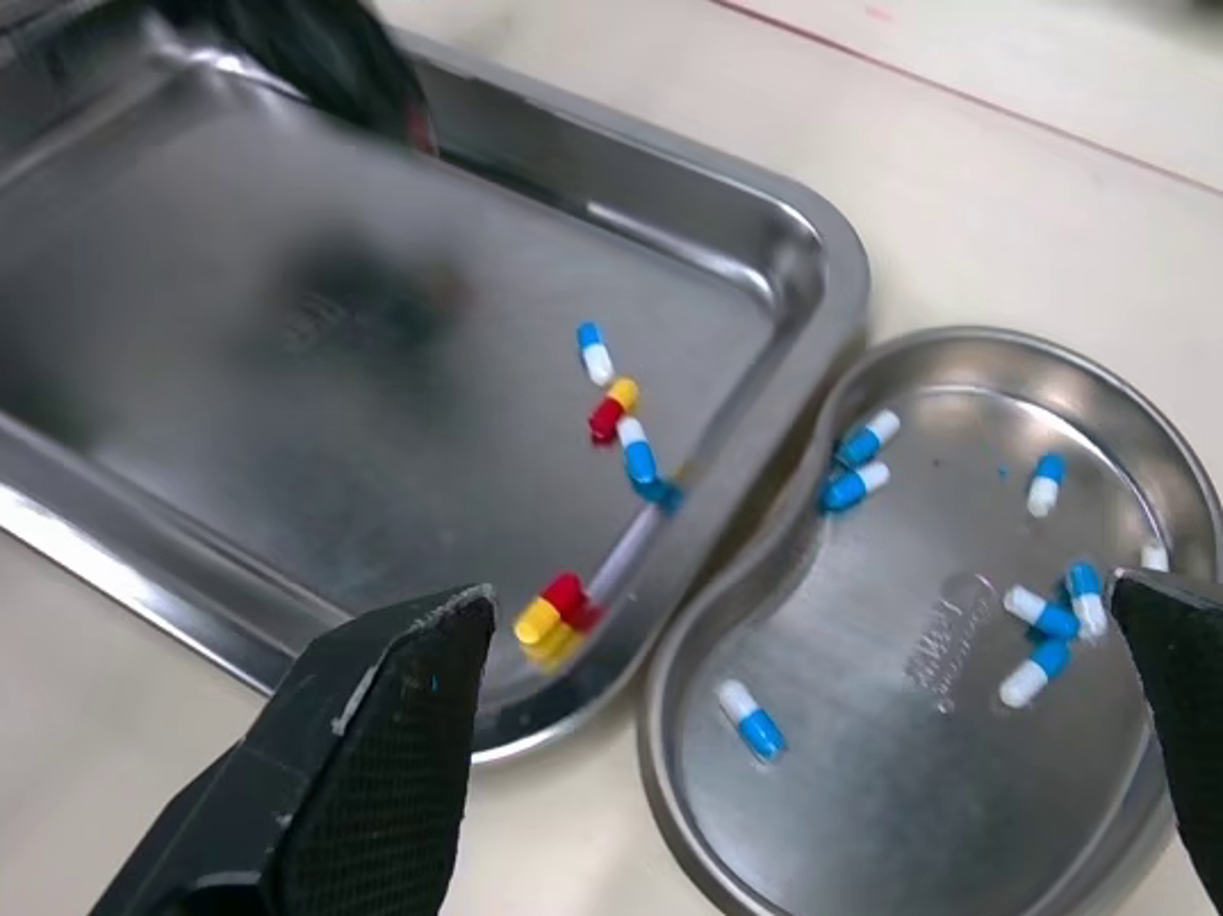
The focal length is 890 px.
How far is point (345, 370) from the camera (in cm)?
26.5
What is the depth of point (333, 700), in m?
0.068
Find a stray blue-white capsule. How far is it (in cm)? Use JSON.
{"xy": [1025, 604], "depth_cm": 22.6}
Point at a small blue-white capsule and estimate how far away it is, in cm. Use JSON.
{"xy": [848, 488], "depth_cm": 23.8}
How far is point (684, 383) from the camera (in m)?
0.266
